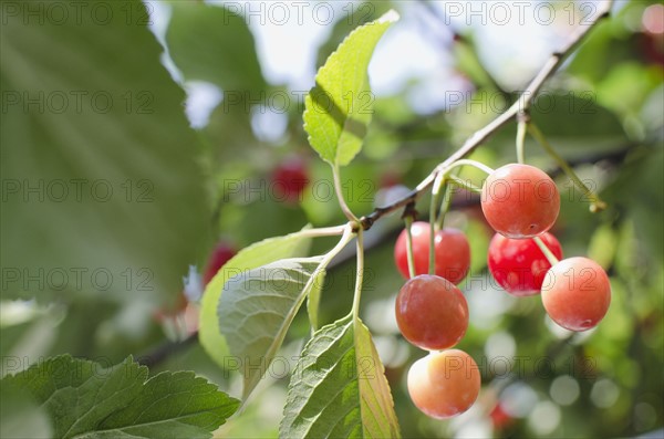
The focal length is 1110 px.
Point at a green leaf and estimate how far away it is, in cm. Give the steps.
Location: (344, 95)
Edge pixels: (323, 159), (385, 13)
Apparent size = sqrt((385 - 323)^2 + (159 - 13)^2) = 159 px
Real size ≈ 3.8 cm
Distance = focal length * real size / apparent size = 1110 * 3.8 / 159 = 26.5 cm
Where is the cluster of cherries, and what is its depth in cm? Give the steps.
Location: (509, 268)
Edge pixels: (407, 385), (558, 192)
Apparent size = sqrt((558 - 407)^2 + (385 - 192)^2) = 245 px
Real size ≈ 5.6 cm
Distance = focal length * real size / apparent size = 1110 * 5.6 / 245 = 25.4 cm
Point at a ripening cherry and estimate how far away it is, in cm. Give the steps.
Location: (520, 201)
Edge pixels: (481, 187), (557, 215)
Apparent size = sqrt((557 - 481)^2 + (215 - 187)^2) = 81 px
Real size ≈ 1.8 cm
Distance = focal length * real size / apparent size = 1110 * 1.8 / 81 = 24.7 cm
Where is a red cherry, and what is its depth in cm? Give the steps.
Location: (520, 262)
Edge pixels: (489, 269), (561, 254)
Apparent size = sqrt((561 - 489)^2 + (269 - 254)^2) = 74 px
Real size ≈ 1.8 cm
Distance = focal length * real size / apparent size = 1110 * 1.8 / 74 = 27.0 cm
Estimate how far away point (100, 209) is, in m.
0.17
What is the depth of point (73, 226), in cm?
17.0
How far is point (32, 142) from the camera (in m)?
0.17
